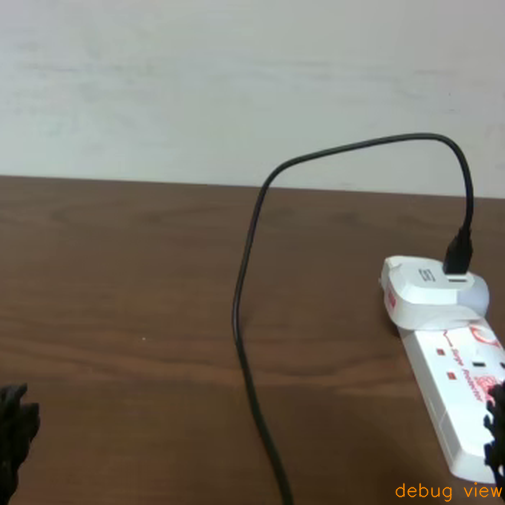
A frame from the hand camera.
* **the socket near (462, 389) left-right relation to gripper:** right
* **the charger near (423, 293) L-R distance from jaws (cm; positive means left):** -11.9
